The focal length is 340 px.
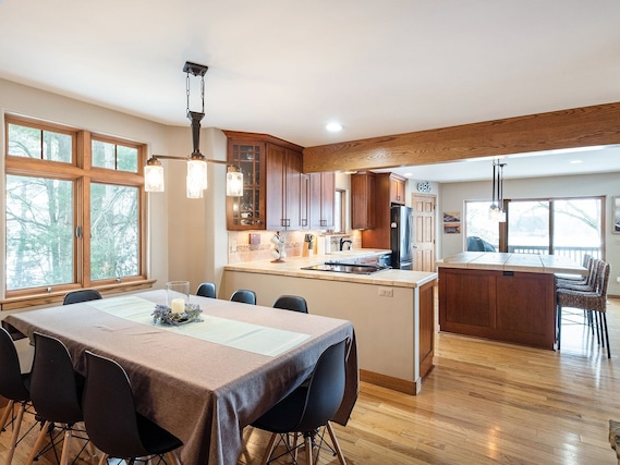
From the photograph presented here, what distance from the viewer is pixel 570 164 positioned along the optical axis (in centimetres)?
539

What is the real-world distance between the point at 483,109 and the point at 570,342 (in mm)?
3004

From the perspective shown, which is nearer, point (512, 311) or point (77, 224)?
point (77, 224)

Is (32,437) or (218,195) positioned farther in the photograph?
(218,195)

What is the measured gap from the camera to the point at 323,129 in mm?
3627

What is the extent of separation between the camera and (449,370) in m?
3.20

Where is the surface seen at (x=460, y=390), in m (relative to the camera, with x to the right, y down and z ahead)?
(1.27, 1.33, 2.81)

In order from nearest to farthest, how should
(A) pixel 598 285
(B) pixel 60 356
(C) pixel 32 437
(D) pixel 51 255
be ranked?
(B) pixel 60 356
(C) pixel 32 437
(D) pixel 51 255
(A) pixel 598 285

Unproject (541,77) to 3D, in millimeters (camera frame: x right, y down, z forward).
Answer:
(1625, -1087, 2330)

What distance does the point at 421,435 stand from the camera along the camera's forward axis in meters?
2.21

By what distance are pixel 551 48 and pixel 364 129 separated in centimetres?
185

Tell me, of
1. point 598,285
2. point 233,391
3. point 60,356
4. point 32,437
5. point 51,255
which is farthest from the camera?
point 598,285

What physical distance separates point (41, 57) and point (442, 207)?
763 centimetres

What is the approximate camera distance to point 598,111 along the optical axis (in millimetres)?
2804

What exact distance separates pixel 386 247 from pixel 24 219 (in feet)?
16.5

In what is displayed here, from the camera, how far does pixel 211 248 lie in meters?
3.70

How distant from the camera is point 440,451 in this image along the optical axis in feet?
6.69

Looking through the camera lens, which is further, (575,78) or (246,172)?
(246,172)

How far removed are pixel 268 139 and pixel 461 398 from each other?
3.22 metres

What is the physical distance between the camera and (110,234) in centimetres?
335

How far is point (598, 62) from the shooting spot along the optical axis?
6.90 ft

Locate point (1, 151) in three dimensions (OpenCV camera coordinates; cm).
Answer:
(-234, -61, 258)

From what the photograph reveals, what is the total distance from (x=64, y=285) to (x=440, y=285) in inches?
161
